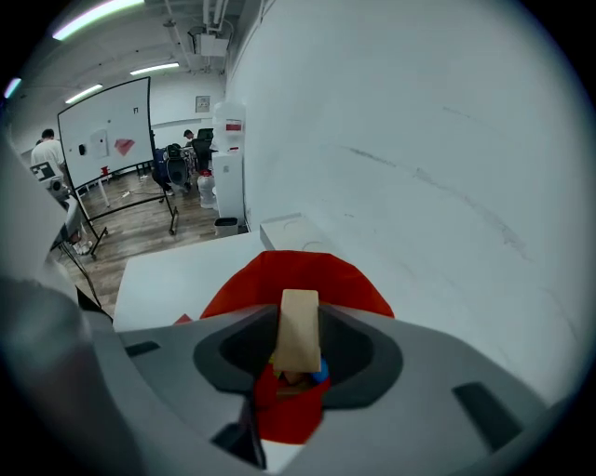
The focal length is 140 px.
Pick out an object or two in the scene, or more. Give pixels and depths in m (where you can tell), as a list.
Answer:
- blue block (321,373)
- tan wooden block (298,339): 0.097 m

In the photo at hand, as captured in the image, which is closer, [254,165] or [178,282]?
[178,282]

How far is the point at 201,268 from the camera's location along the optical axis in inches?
12.91

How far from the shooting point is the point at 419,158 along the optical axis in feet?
0.487

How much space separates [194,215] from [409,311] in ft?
7.332

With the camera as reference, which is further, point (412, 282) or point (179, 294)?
point (179, 294)

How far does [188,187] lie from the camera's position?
7.026ft

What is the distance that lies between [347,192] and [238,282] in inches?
10.44

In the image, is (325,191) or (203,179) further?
(203,179)

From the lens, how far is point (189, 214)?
168.7 cm

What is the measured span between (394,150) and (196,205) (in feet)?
7.872

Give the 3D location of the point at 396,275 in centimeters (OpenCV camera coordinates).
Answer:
(17.7, 7.1, 21.5)

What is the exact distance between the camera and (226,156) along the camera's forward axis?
1.106 m

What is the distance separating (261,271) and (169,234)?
1.887m

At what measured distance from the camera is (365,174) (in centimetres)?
23.7

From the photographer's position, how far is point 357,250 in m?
0.289

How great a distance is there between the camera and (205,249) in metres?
0.377

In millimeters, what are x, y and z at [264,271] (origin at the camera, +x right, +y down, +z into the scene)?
(-36, 39, 151)
